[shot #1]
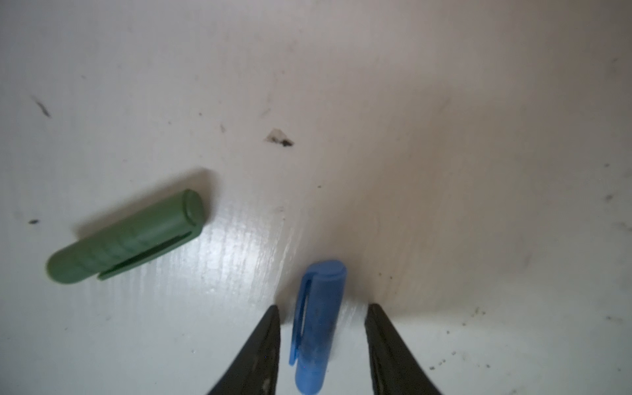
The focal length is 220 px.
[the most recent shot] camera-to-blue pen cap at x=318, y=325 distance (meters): 0.09
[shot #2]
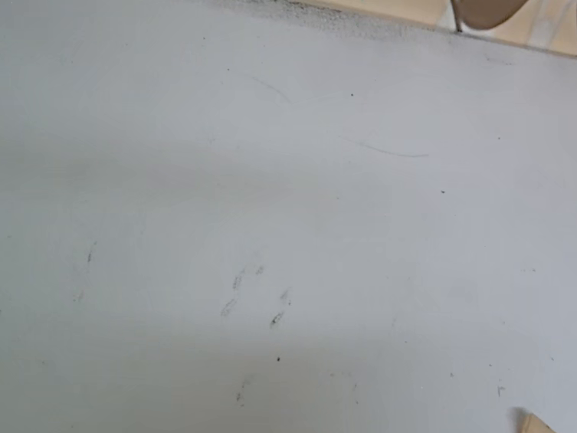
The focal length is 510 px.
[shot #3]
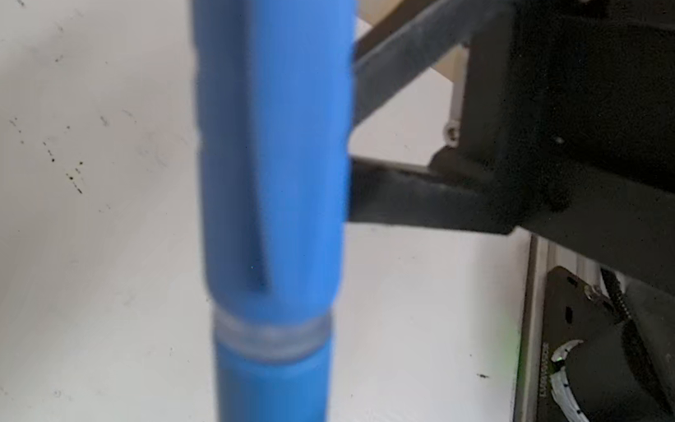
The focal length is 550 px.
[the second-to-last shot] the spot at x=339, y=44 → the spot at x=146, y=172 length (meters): 0.18
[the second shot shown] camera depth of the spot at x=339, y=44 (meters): 0.43
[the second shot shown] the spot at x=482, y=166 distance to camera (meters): 0.36
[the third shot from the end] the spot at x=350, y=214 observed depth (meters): 0.09
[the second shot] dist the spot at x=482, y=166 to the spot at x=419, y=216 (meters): 0.07
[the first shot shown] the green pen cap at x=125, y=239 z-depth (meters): 0.08
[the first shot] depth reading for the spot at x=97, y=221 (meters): 0.08
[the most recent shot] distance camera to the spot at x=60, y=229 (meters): 0.30
